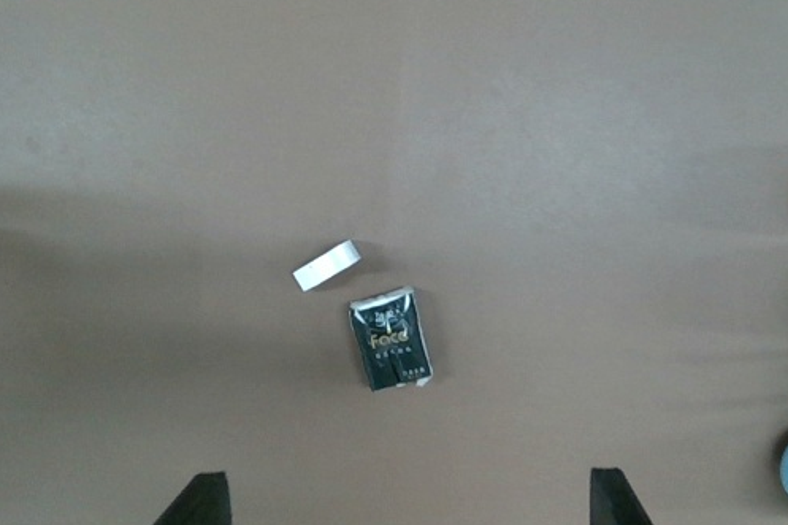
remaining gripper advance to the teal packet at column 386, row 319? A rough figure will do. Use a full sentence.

Along where the gripper points, the separation between its tips and the teal packet at column 386, row 319 is 33 centimeters.

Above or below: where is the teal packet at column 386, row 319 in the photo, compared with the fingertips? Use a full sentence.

The teal packet at column 386, row 319 appears above the fingertips in the photo.

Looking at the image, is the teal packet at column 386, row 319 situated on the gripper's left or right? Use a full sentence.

In this image, the teal packet at column 386, row 319 sits on the gripper's left.

